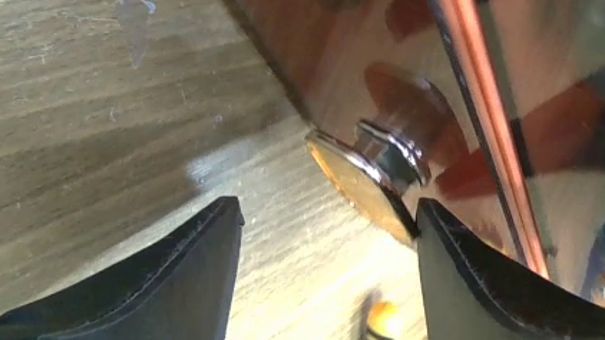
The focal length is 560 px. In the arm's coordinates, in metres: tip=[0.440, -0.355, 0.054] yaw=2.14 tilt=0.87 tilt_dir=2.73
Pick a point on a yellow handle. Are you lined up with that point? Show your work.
Yellow handle: pixel (383, 323)
Spot straight below the gripper: (258, 172)
Offset right in the image ~ 0.049 m
Offset up in the image ~ -0.086 m
Image right, in the arm's axes = (cos(yaw), sin(yaw)) = (cos(2.14), sin(2.14)) = (-0.539, 0.842)
Image up, in the arm's axes = (-sin(yaw), cos(yaw)) = (-0.842, -0.539)
Move = offset right * image right + offset up * image up = 0.049 * (-0.539, 0.842) + (-0.086) * (-0.842, -0.539) = (0.046, 0.088) m
Target = tip + move = (0.440, -0.355) + (0.046, 0.088) = (0.486, -0.267) m
Distance to move = sqrt(0.046**2 + 0.088**2) = 0.099 m
Lined up (within 0.02 m)? 0.099 >= 0.02, so no
